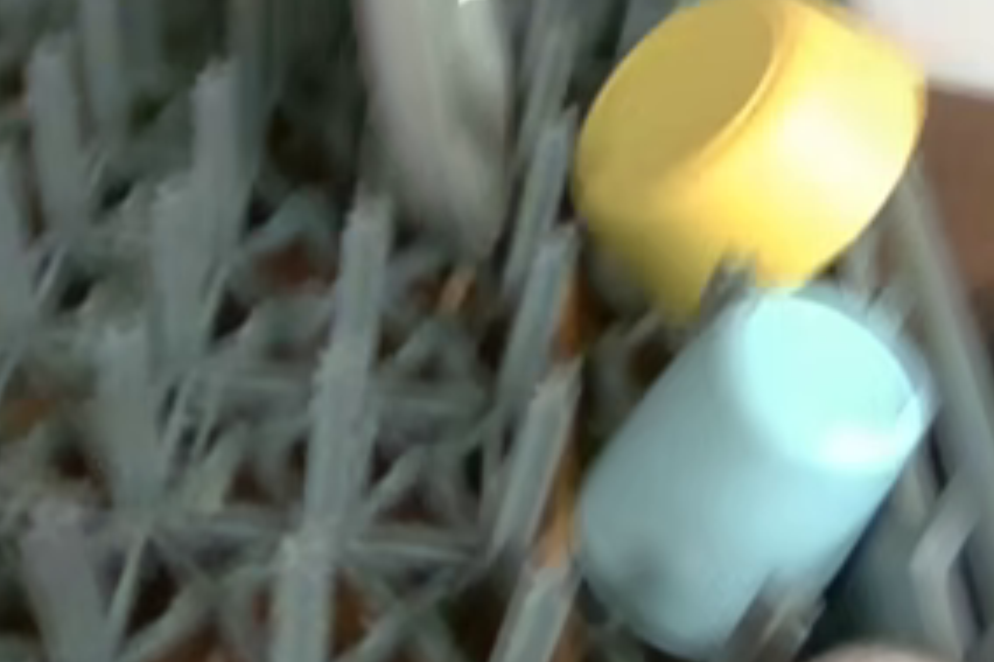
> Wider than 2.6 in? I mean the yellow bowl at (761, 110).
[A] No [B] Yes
[B]
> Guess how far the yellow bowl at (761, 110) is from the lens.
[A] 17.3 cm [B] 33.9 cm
[B]
